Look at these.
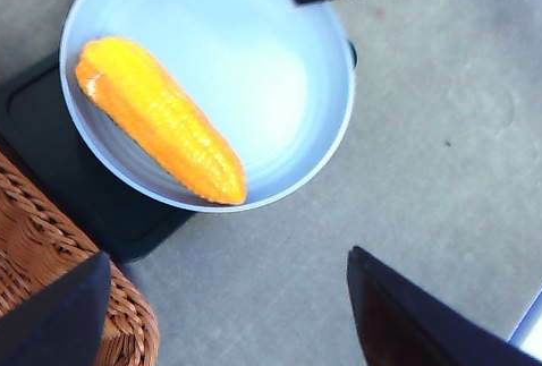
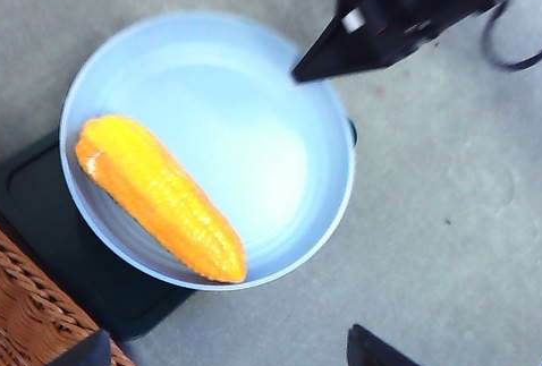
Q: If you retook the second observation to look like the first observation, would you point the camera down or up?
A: Down.
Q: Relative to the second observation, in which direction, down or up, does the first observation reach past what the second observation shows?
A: Down.
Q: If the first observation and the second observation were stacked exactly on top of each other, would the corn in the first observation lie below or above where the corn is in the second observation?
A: Above.
